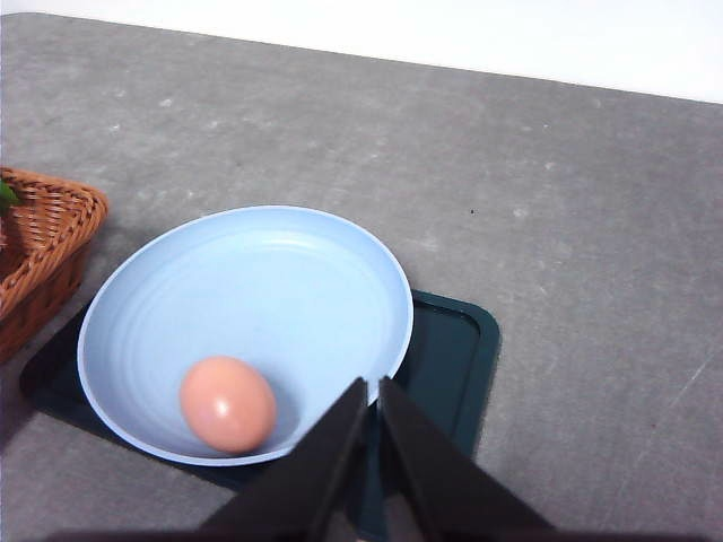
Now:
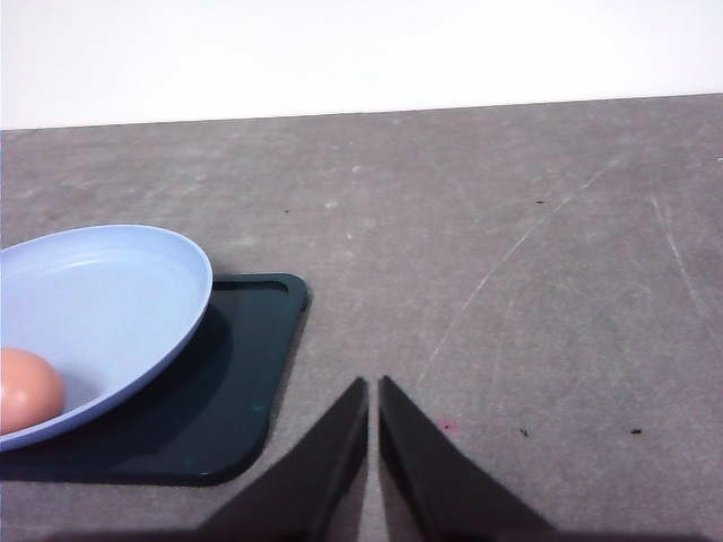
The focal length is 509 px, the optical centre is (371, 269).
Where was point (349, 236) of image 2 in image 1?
[542, 264]
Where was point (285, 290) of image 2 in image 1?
[476, 328]
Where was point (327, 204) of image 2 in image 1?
[516, 212]
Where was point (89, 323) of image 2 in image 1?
[284, 317]
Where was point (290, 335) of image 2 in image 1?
[483, 392]
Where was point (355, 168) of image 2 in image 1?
[549, 165]
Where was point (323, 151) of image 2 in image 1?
[512, 132]
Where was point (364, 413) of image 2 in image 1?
on the gripper
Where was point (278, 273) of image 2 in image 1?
[468, 303]
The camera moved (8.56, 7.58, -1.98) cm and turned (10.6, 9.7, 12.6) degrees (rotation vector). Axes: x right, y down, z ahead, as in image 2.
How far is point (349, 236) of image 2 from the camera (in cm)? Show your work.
In image 1: (542, 264)
Lens distortion: small
With the camera's turn undone = (542, 264) rotated by (-10.6, -9.7, -12.6) degrees = (457, 330)
Disparity in x = 457 - 349 = 108 px
Pixels from centre = 457 - 371 = 86 px
Depth = (focal length · move right - pixels from centre · move ahead) / disparity = (509 · 8.56 - 86 · (-1.98)) / 108 = (4357.04 - (-170.28)) / 108 = 4527.32 / 108 = 41.9 cm
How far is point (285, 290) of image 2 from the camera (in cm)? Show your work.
In image 1: (476, 328)
Lens distortion: small
With the camera's turn undone = (476, 328) rotated by (-10.6, -9.7, -12.6) degrees = (412, 408)
Disparity in x = 412 - 285 = 127 px
Pixels from centre = 412 - 371 = 41 px
Depth = (focal length · move right - pixels from centre · move ahead) / disparity = (509 · 8.56 - 41 · (-1.98)) / 127 = (4357.04 - (-81.18)) / 127 = 4438.22 / 127 = 34.9 cm
